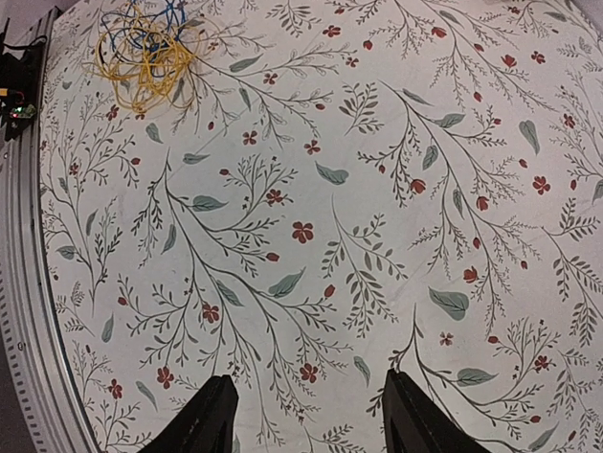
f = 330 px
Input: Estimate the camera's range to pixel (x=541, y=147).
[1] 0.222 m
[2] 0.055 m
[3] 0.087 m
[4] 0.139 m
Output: 1
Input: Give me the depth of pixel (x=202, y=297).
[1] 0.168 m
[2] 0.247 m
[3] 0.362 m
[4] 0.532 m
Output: 2
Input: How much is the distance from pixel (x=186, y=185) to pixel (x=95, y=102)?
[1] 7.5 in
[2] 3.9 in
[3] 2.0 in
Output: 1
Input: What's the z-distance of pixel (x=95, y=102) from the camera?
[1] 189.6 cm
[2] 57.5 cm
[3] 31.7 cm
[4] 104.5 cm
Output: 3
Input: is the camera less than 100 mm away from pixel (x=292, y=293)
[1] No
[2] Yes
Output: 1
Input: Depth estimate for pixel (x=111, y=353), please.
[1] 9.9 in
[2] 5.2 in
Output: 1
